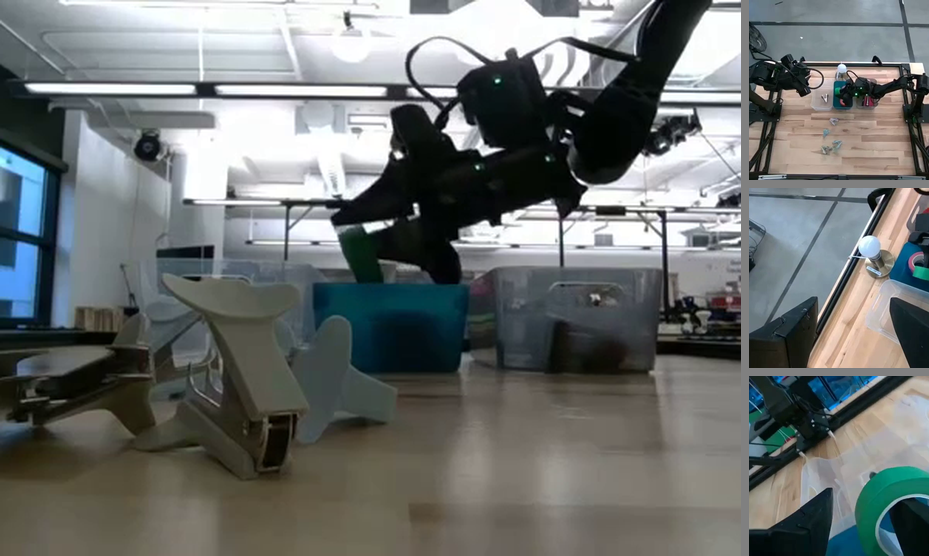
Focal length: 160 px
How much should the claw move across and up or down to aim at the green tape roll @ [909, 484]?
Correction is 21 mm to the right and 19 mm up.
Tell me how far into the scene the green tape roll @ [909, 484] sits, measured from the camera.
Somewhere near 81 mm.
